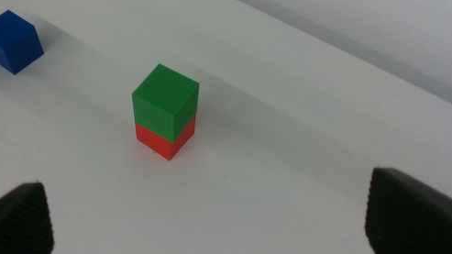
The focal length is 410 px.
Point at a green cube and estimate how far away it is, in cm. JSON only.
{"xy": [164, 96], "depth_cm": 42.2}
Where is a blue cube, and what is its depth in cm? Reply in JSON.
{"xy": [7, 35], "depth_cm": 51.0}
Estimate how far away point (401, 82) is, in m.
0.58
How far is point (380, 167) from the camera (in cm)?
49.3
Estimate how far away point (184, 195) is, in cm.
45.7
